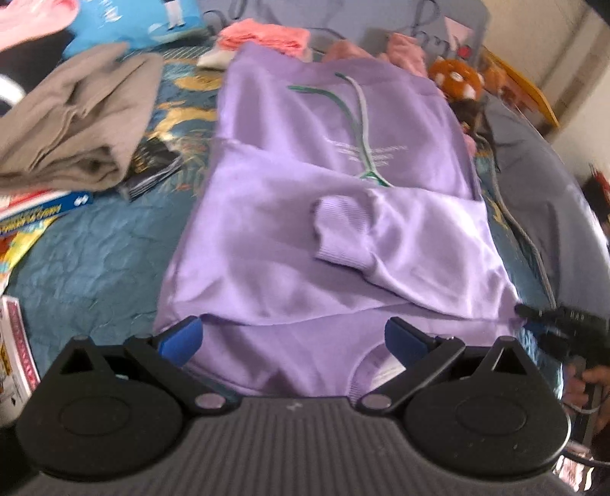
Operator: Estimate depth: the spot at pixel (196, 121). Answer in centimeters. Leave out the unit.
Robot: 31.6
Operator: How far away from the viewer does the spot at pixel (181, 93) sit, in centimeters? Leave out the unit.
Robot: 35.2
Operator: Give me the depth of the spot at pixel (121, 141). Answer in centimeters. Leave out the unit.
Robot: 20.1
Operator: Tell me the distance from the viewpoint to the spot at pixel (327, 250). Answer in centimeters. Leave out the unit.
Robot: 22.8
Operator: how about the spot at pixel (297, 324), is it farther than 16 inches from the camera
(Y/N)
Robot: N
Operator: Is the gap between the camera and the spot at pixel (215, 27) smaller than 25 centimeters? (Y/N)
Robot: N
